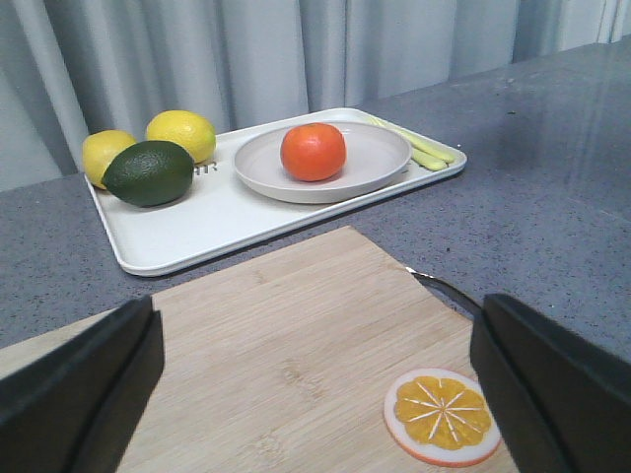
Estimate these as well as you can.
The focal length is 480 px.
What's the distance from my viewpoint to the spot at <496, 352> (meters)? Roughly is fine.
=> About 0.10 m.
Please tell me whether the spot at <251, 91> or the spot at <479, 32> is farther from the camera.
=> The spot at <479, 32>.
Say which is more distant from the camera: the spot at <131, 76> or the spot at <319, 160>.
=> The spot at <131, 76>.
